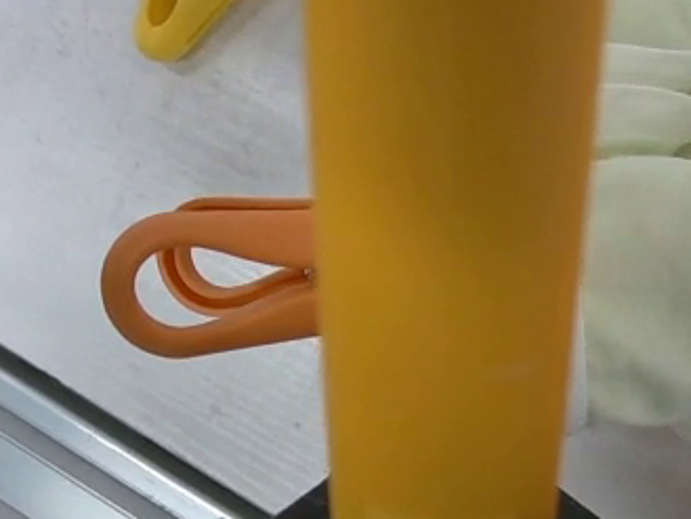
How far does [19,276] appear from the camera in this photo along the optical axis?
0.254 m

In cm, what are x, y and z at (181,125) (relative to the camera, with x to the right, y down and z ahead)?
(-4.3, -3.6, 23.2)

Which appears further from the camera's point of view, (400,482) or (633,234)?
(633,234)

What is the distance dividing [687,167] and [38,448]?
216 millimetres

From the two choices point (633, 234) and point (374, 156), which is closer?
point (374, 156)

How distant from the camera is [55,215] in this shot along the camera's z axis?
0.815 feet

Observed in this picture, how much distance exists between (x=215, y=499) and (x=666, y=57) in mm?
169

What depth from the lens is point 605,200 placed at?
0.114m

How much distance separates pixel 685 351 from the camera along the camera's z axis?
11.2 cm

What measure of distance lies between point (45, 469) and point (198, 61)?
0.132 meters

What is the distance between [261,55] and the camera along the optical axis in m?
0.222

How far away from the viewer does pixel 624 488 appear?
198 mm

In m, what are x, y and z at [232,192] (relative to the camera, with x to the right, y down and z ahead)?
(-0.030, -0.018, 0.228)

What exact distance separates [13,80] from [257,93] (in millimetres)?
76

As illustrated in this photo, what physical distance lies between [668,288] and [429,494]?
7.1cm

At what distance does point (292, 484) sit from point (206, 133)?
9.8cm

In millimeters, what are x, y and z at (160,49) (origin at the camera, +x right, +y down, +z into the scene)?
(-47, -53, 223)

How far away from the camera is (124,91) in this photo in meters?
0.237

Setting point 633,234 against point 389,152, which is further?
point 633,234

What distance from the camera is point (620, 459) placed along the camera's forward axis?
198mm

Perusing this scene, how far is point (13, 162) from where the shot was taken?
0.252 metres
